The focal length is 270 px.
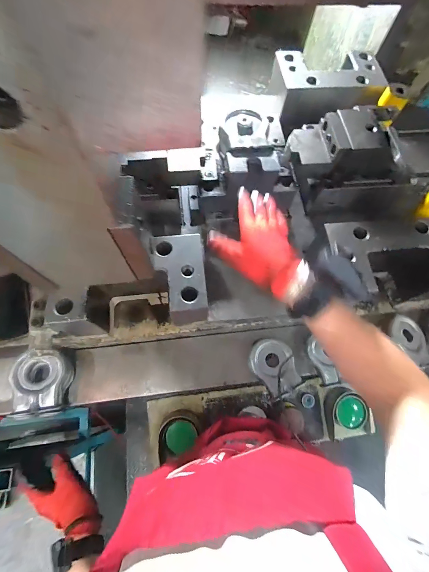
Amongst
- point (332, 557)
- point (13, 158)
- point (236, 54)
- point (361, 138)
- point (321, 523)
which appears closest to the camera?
point (13, 158)

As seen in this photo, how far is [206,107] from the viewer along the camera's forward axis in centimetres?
59.8

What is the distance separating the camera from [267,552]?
0.194 meters

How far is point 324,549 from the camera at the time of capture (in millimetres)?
183

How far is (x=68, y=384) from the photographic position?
1.793 ft

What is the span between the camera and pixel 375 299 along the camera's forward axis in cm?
63.4

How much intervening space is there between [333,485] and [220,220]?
1.510 ft

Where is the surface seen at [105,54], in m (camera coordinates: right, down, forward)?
(-0.038, -0.081, 0.094)

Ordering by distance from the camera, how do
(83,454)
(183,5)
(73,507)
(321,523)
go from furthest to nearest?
(83,454) > (73,507) > (321,523) > (183,5)

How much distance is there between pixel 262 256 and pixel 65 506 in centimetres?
47.3

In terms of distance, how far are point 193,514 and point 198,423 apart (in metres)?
0.352

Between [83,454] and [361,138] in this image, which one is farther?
[83,454]

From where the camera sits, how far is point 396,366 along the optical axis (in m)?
0.302

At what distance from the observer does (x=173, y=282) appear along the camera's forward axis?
419mm

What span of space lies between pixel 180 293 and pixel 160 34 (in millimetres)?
340

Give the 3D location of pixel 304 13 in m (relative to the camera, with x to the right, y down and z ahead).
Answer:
(0.464, -1.403, 1.384)

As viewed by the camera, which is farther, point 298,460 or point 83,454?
point 83,454

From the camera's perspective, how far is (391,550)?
0.185 meters

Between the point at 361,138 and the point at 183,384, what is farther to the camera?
the point at 183,384

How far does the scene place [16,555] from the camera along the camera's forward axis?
80.2 centimetres

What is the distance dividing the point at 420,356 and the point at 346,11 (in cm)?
102.6

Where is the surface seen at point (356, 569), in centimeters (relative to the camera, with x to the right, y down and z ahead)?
(8.8, 17.6, 16.7)

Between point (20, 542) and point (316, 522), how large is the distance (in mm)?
1087
